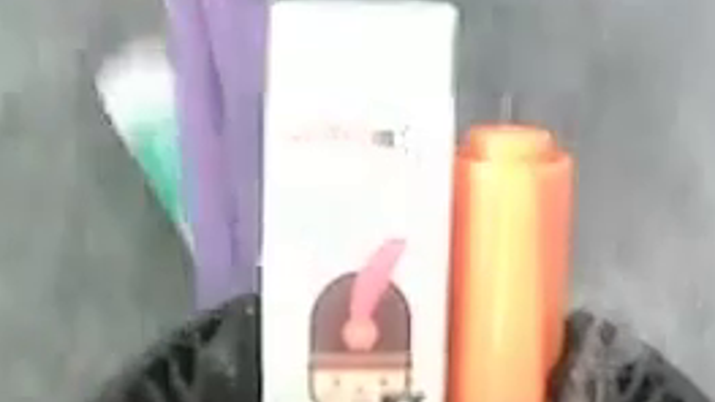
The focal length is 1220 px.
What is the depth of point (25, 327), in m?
0.27
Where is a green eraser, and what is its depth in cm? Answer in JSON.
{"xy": [360, 69], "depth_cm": 11.9}
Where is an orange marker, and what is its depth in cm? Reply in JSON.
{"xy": [512, 169], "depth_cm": 12.3}
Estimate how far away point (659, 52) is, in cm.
31.0
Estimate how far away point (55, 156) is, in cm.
28.9
